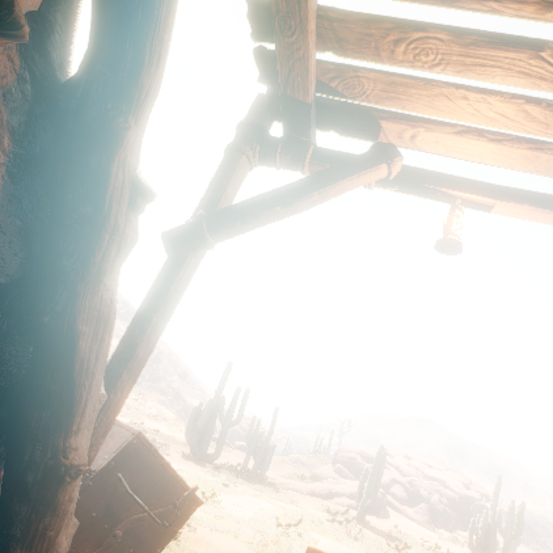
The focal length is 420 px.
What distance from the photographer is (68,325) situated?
201cm

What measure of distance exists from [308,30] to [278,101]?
888mm

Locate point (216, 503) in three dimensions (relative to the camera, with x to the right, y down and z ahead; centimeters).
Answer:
(-170, 653, 1145)

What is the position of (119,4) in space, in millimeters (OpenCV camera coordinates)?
(-677, -1165, 1948)

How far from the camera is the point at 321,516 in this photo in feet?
49.6

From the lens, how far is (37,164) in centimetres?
201

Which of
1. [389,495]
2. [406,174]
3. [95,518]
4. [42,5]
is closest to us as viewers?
[42,5]

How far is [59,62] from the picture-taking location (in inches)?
84.3

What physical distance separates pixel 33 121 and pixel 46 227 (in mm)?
510

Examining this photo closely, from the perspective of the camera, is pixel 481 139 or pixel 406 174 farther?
pixel 406 174

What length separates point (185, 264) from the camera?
3.65 metres

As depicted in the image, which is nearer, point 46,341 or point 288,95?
point 46,341

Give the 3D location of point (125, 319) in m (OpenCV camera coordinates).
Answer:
(-21.93, 6.48, 60.90)

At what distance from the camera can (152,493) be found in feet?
11.8

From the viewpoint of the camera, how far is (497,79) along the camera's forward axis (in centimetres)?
310

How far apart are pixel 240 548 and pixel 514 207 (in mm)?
7942

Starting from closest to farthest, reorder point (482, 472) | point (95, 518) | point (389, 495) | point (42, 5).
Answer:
point (42, 5) < point (95, 518) < point (389, 495) < point (482, 472)

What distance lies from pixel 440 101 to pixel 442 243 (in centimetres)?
111

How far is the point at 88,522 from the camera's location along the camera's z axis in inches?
128

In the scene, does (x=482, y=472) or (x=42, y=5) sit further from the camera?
(x=482, y=472)

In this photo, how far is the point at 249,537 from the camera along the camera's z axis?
29.2 ft

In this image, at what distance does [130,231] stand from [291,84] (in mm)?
2104

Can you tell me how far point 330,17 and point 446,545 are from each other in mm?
24338
